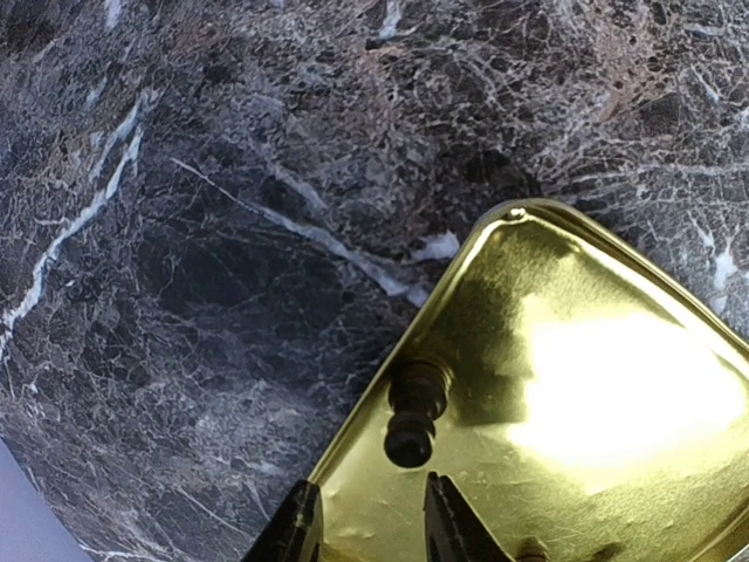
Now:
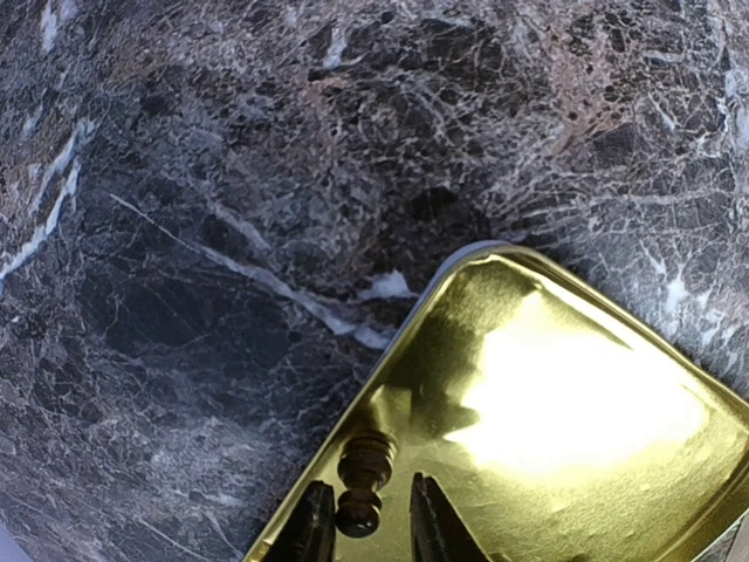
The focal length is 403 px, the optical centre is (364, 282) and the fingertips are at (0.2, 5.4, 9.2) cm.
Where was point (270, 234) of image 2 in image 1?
[328, 195]
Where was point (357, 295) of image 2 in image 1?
[411, 256]
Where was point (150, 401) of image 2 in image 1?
[199, 363]
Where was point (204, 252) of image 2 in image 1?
[262, 212]
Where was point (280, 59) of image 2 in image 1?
[338, 30]
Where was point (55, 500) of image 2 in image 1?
[95, 468]
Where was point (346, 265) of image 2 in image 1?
[401, 225]
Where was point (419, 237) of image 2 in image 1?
[472, 198]
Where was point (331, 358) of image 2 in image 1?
[383, 320]
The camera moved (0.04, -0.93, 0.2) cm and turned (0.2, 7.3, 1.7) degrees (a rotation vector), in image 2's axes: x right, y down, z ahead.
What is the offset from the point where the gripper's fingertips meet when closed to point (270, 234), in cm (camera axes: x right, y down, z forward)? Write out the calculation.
In image 1: (328, 195)
Lens distortion: small
Corrected for the turn = (328, 195) rotated by (-0.2, -7.3, -1.7) degrees = (273, 197)
Parallax in y = 197 - 234 = -37 px
Pixels from centre = 197 - 282 = -85 px
Depth = (focal length * move down - pixels from centre * move ahead) / parallax = (403 * (-0.93) - (-85) * 0.2) / (-37) = (-374.79 - (-17)) / (-37) = -357.79 / (-37) = 9.7 cm
Right of the camera = (x - centre x) * depth / focal length = (270 - 364) * 9.7 / 403 = -2.3 cm
Down from the camera = (y - centre y) * depth / focal length = (234 - 282) * 9.7 / 403 = -1.2 cm
Offset = (right, down, depth) - fingertips = (-2.3, -1.2, 9.7) - (0.2, 5.4, 9.2) = (-2.5, -6.6, 0.5) cm
Between the fingers? no
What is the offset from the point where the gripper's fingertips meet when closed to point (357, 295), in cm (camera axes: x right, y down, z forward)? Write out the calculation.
In image 1: (411, 256)
Lens distortion: small
Corrected for the turn = (411, 256) rotated by (-0.2, -7.3, -1.7) degrees = (359, 257)
Parallax in y = 257 - 295 = -38 px
Pixels from centre = 257 - 282 = -25 px
Depth = (focal length * move down - pixels from centre * move ahead) / parallax = (403 * (-0.93) - (-25) * 0.2) / (-38) = (-374.79 - (-5)) / (-38) = -369.79 / (-38) = 9.7 cm
Right of the camera = (x - centre x) * depth / focal length = (357 - 364) * 9.7 / 403 = -0.2 cm
Down from the camera = (y - centre y) * depth / focal length = (295 - 282) * 9.7 / 403 = 0.3 cm
Offset = (right, down, depth) - fingertips = (-0.2, 0.3, 9.7) - (0.2, 5.4, 9.2) = (-0.4, -5.1, 0.5) cm
Between the fingers? no
